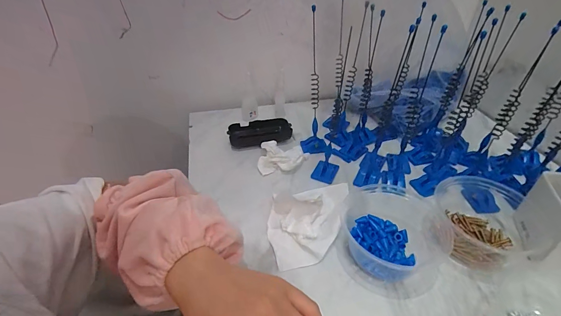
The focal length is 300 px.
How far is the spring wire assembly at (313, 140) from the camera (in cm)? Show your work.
Edges: (313, 4), (312, 153)
Physical span ≈ 23.3 cm
Span in the image = √((313 - 312)² + (153 - 4)²) = 149 px
Distance = focal length × physical span / span in the image = 300 × 23.3 / 149 = 46.9 cm
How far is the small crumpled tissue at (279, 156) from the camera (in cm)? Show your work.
Edges: (258, 158), (306, 158)
Physical span ≈ 7.7 cm
Span in the image = 306 - 258 = 48 px
Distance = focal length × physical span / span in the image = 300 × 7.7 / 48 = 48.1 cm
